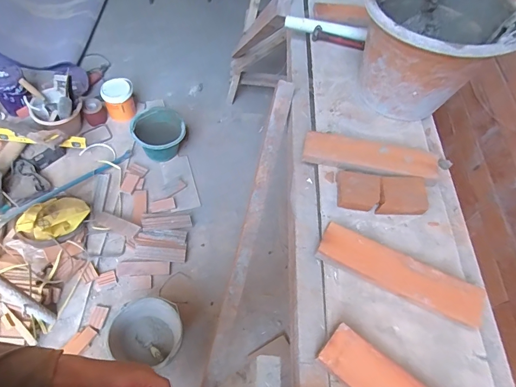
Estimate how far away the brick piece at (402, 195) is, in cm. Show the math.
Edge pixels: (377, 207), (428, 207)
Actual size ≈ 8.0 cm
Size in the image = 428 - 377 = 51 px
Focal length ≈ 340 px
Depth = focal length * actual size / size in the image = 340 * 8.0 / 51 = 53.3 cm
